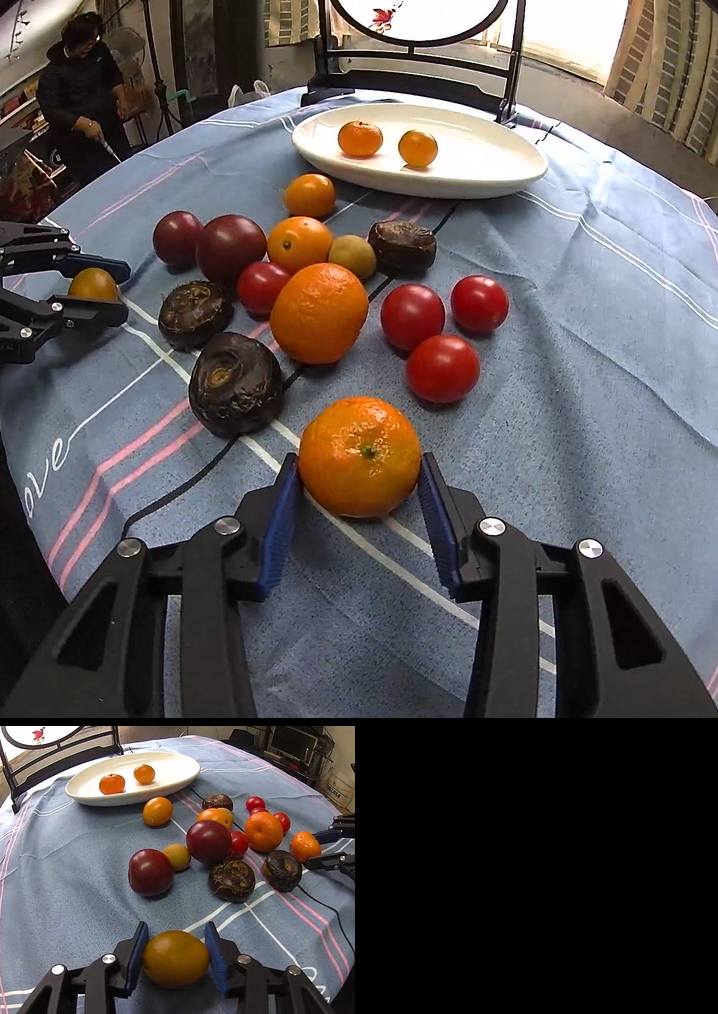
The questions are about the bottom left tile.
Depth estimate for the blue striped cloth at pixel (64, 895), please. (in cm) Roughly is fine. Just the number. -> 14
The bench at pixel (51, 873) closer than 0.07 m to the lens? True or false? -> false
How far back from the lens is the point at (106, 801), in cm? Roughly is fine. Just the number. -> 21
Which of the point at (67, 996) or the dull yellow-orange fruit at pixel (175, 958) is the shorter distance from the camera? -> point at (67, 996)
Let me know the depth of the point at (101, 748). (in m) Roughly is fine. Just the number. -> 0.39
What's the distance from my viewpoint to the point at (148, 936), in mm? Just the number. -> 116
